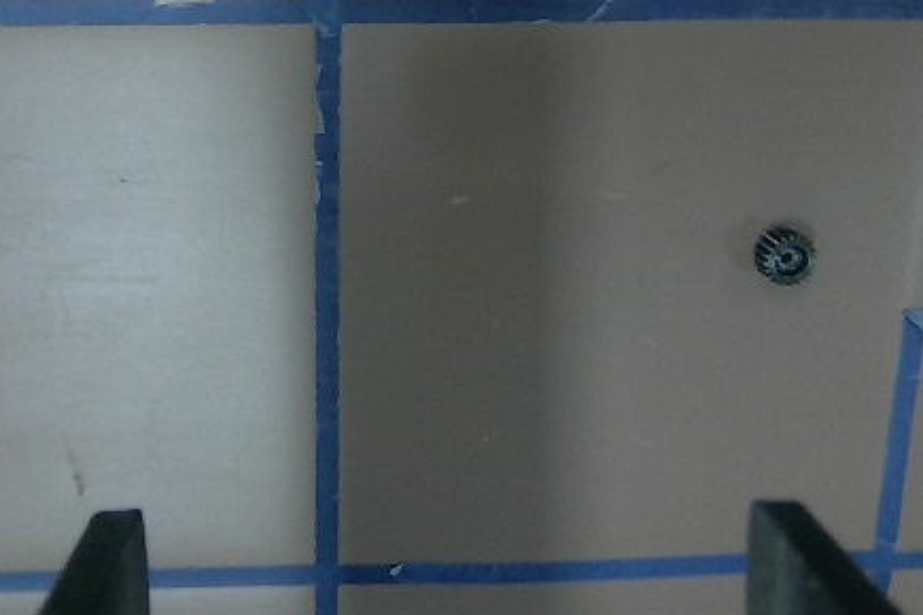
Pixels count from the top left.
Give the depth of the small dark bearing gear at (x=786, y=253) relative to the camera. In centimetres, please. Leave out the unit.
39.1

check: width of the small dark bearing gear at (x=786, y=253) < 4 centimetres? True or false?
true

